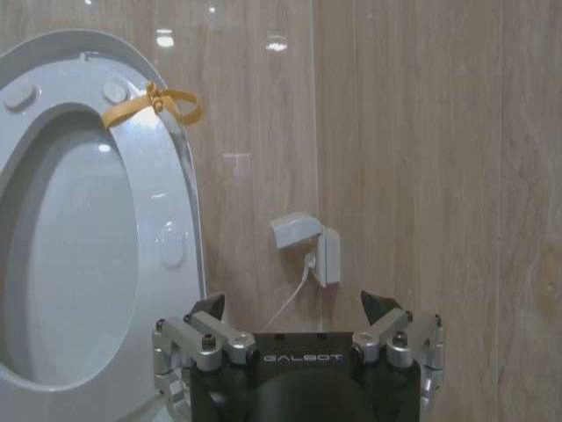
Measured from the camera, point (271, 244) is 75.0 centimetres away.
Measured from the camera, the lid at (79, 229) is 43.9 centimetres away.
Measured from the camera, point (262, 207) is 74.3 centimetres away.
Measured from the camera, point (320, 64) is 76.4 centimetres away.
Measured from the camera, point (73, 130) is 44.3 centimetres away.
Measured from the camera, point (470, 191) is 30.4 centimetres away.
